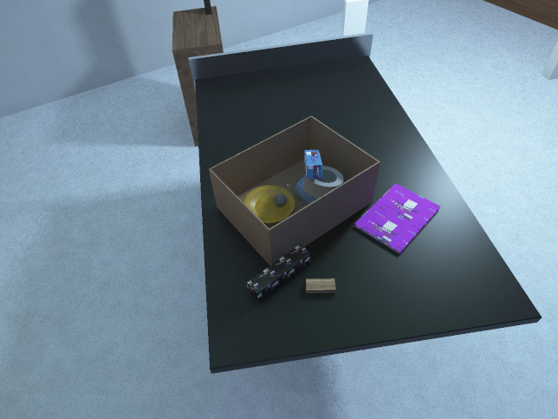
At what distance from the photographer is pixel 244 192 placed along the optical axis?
4.448ft

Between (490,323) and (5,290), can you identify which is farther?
(5,290)

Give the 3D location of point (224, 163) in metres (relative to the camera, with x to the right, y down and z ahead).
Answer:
(-0.164, -0.139, 1.215)

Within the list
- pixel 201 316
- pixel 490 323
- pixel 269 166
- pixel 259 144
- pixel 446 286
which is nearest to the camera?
pixel 490 323

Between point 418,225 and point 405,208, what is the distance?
0.074 metres

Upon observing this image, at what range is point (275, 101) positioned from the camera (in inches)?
67.19

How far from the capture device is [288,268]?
110.6 centimetres

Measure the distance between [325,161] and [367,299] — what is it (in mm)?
520

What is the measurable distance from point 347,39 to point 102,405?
6.139 ft

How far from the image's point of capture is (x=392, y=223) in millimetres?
1236

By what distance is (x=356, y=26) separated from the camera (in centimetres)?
238.9

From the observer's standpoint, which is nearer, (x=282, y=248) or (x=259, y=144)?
(x=282, y=248)

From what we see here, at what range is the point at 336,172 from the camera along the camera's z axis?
1258mm

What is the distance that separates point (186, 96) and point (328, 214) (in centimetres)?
152.3

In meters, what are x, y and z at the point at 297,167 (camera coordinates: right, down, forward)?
(0.065, -0.146, 1.426)

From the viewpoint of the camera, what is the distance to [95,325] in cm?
181.3

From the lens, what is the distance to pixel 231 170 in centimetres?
125.2
